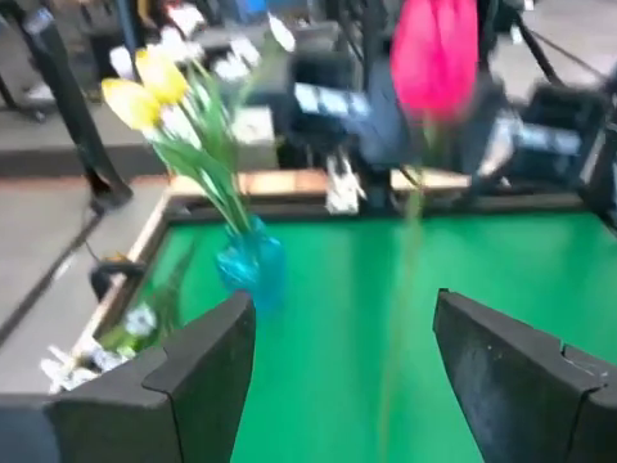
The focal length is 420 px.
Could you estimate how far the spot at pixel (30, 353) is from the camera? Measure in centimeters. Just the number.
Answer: 159.5
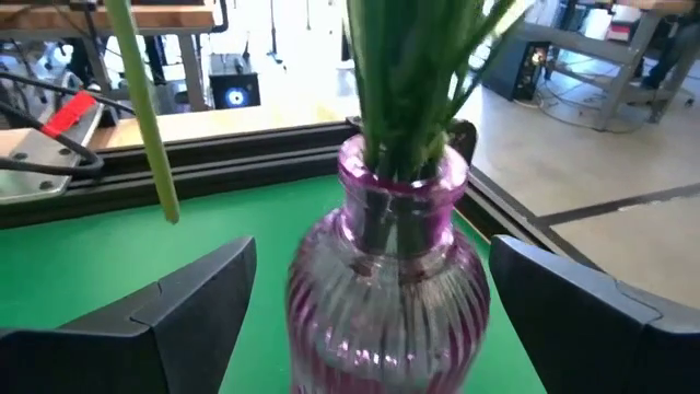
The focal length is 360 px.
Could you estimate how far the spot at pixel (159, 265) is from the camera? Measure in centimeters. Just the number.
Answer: 22.0
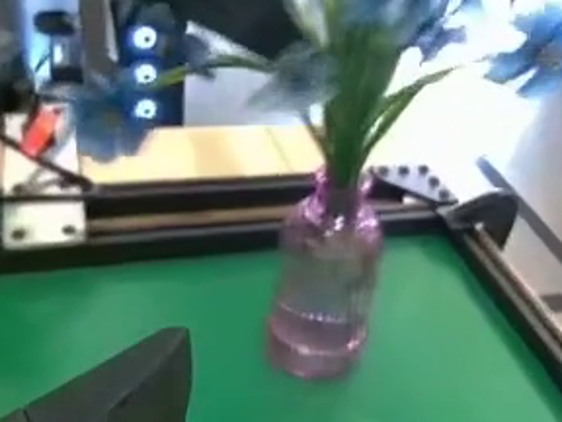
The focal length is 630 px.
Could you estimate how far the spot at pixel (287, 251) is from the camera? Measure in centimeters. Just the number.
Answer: 35.7
